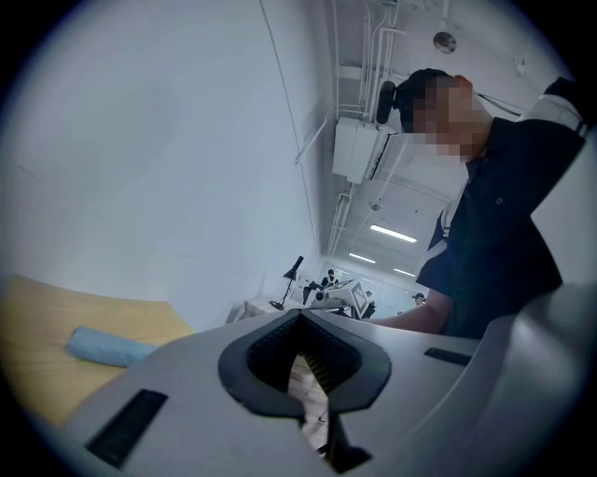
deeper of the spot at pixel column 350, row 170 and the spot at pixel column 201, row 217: the spot at pixel column 350, row 170
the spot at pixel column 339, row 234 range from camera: 4.31 m
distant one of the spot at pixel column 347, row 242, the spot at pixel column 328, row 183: the spot at pixel column 347, row 242
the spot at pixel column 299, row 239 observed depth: 2.33 m
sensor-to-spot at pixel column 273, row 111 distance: 0.72 m
